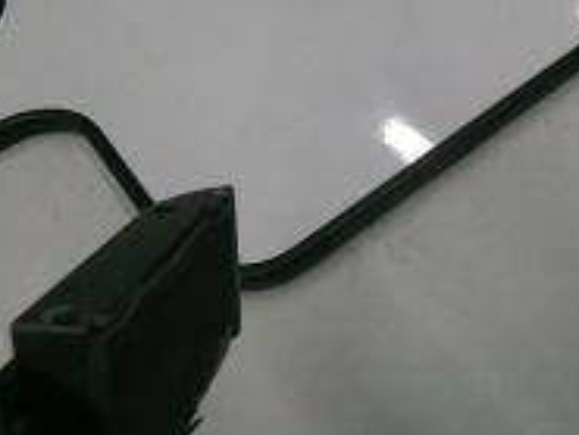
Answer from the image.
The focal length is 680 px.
Question: Does point (111, 161) appear deeper in the image than point (392, 339)?
Answer: Yes

Question: I'm wondering how far point (392, 339) is from point (280, 367). Report lengths in metres.
Answer: 0.02

Question: Tell me the distance from the camera to point (352, 57). Report lengths in metres.
Answer: 0.17

Question: Depth reading at point (302, 305)? Report lengths in metres.
Answer: 0.14

Question: How far is point (496, 95) from where the picture was taken? Report lengths in metres.
Answer: 0.15

Question: how far away is point (280, 367) from the camera in this shot
Report lengths in metres.
Answer: 0.13

Question: How much distance separates the camera from point (283, 214)? Report lengths in metres.
Answer: 0.15

